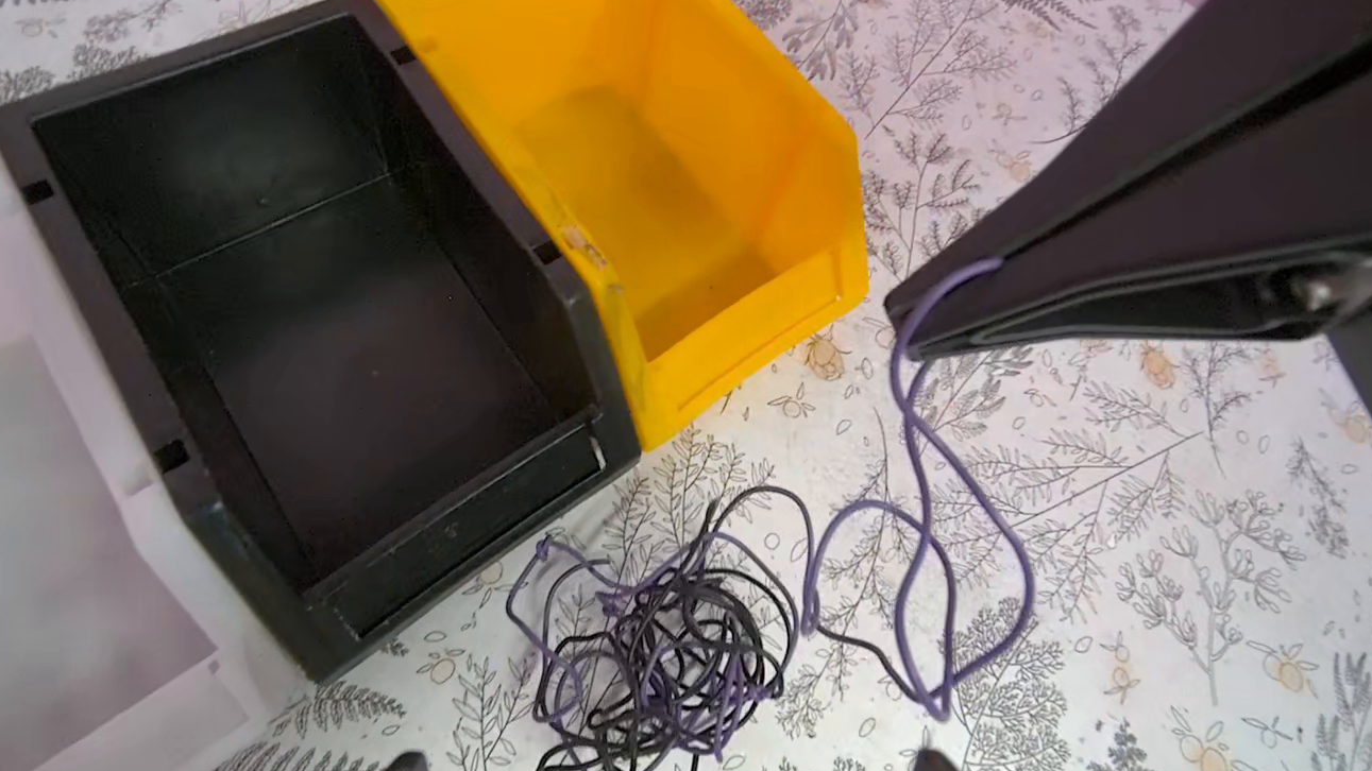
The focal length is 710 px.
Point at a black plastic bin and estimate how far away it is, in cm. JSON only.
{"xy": [340, 314], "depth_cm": 27.8}
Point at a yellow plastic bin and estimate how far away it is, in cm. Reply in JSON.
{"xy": [666, 142], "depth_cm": 33.9}
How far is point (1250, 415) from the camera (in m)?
0.333
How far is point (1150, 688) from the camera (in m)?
0.273
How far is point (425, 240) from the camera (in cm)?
29.7
